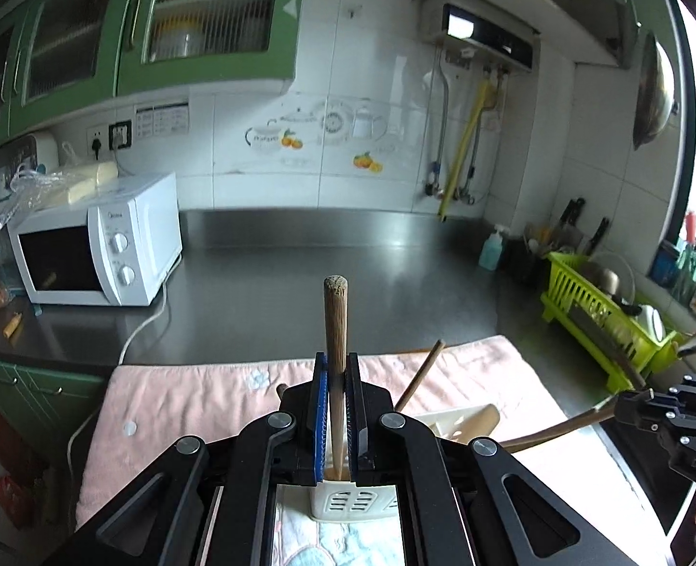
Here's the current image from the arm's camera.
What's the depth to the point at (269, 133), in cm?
76.9 cm
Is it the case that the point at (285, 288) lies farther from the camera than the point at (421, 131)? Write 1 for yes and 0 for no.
0
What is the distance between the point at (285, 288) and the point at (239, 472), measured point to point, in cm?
67.0 cm
